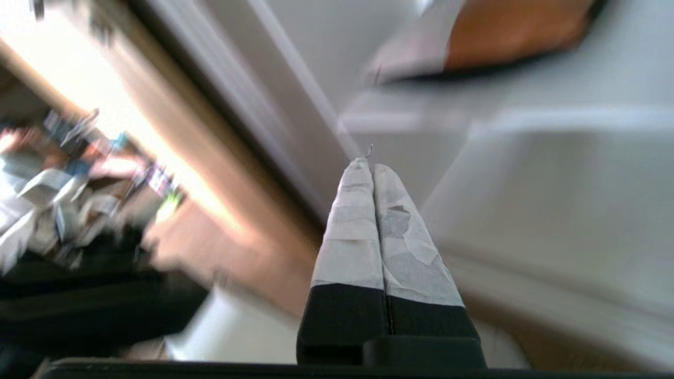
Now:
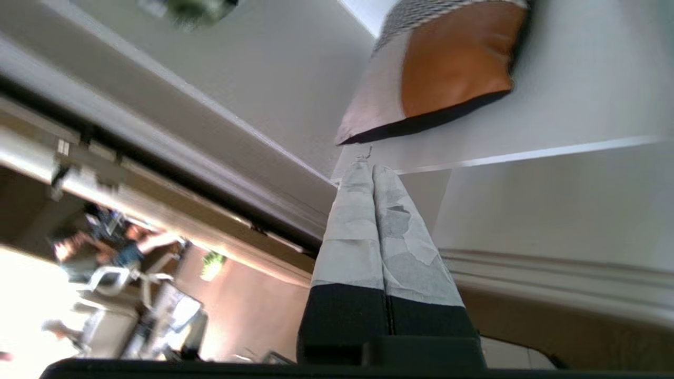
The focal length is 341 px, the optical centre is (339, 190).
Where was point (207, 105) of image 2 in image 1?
out of view
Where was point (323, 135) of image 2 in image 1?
[345, 74]
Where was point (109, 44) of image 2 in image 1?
out of view
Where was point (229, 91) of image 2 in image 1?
out of view
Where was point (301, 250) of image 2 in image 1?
[279, 190]
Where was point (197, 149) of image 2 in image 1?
[217, 25]
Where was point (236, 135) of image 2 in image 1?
[262, 31]
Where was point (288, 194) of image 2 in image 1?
[291, 118]
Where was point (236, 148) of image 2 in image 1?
[257, 45]
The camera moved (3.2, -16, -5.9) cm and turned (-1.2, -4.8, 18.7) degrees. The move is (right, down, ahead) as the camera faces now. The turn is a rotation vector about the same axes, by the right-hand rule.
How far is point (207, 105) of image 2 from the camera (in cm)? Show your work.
In image 1: out of view, so can't triangulate
Estimated depth ≈ 73.2 cm
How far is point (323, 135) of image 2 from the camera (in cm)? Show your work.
In image 1: (345, 74)
Lens distortion: small
Without the rotation = (345, 74) rotated by (1.2, 4.8, -18.7) degrees = (334, 66)
Parallax in y = 66 − 135 = -69 px
Pixels from centre = 66 − 190 = -124 px
Depth = (focal length × move down − pixels from centre × move ahead) / parallax = (341 × (-16) − (-124) × (-5.9)) / (-69) = (-5456 − 731.6) / (-69) = -6187.6 / (-69) = 89.7 cm
